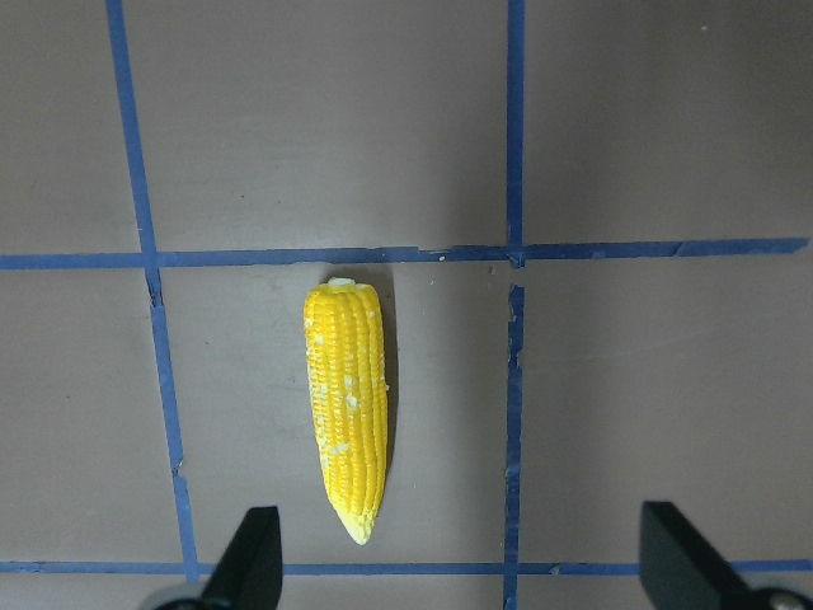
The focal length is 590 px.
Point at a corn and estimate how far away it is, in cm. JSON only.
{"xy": [343, 310], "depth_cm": 34.3}
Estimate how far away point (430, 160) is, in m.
0.362
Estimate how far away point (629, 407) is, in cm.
40.2
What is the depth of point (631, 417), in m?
0.404
